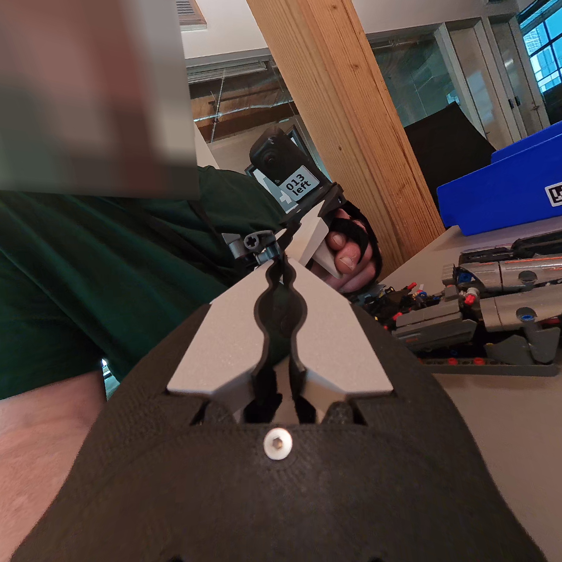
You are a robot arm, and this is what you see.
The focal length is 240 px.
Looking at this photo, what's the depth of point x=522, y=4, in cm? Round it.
377 centimetres
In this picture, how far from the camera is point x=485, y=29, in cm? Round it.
339 centimetres
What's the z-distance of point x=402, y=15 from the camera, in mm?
2744 millimetres
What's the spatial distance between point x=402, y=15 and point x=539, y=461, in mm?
4325 millimetres
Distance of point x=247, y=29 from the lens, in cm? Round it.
201 centimetres
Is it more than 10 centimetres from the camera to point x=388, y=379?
no
